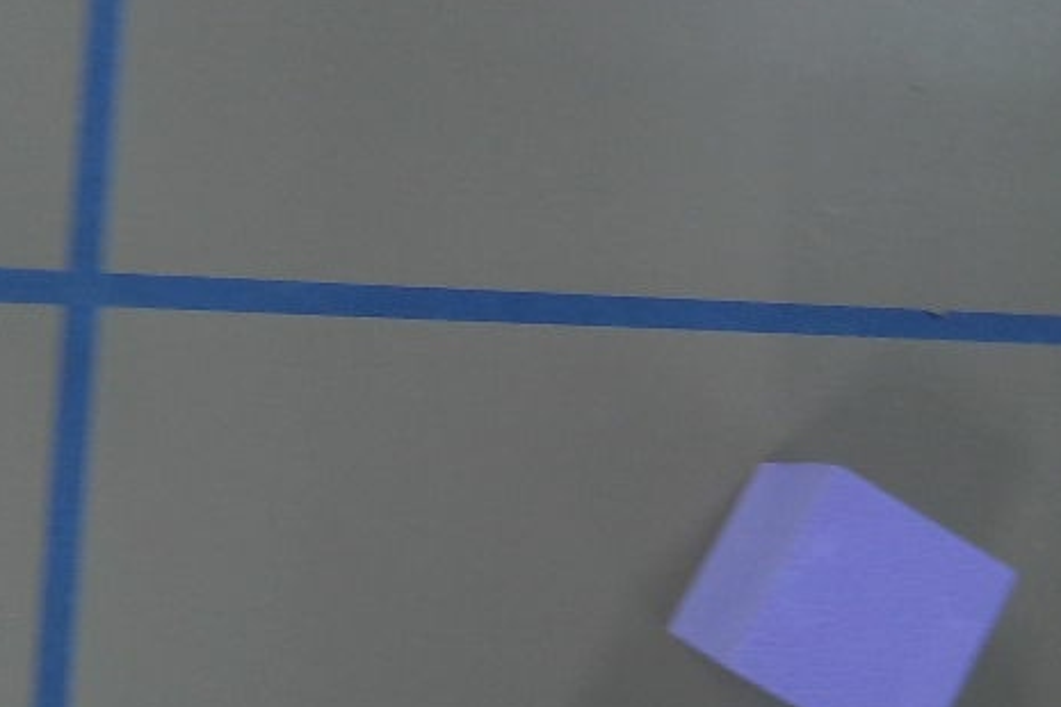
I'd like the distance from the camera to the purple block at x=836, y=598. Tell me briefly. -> Measured from the camera, the purple block at x=836, y=598 is 0.276 meters away.
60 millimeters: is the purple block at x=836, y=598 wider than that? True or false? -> true
